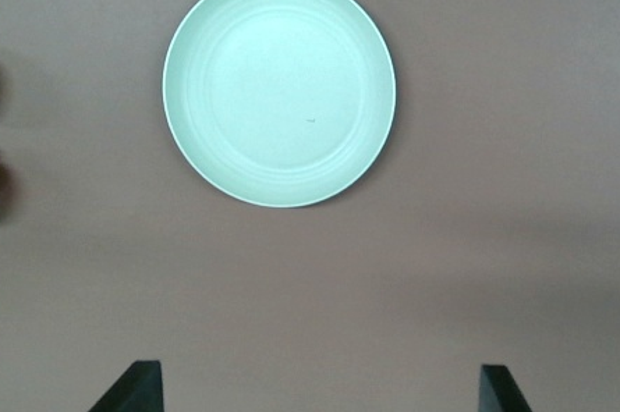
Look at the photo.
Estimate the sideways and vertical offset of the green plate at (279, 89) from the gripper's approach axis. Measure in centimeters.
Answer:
Left 6.8 centimeters, then up 10.6 centimeters.
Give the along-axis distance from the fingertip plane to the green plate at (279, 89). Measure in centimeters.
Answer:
About 39.6 centimeters.
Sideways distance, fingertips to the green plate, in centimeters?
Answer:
Left 6.8 centimeters.
